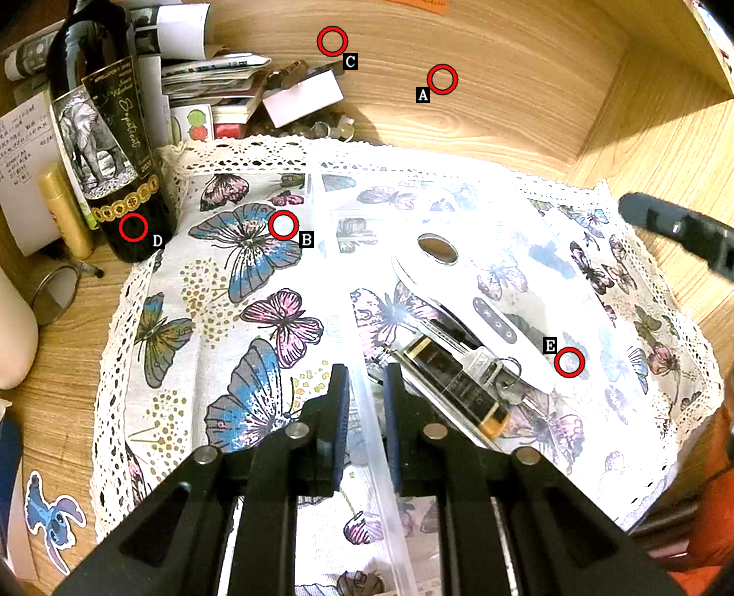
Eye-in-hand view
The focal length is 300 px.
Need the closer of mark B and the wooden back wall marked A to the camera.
Mark B.
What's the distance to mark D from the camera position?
178 mm.
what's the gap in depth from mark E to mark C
36 mm.
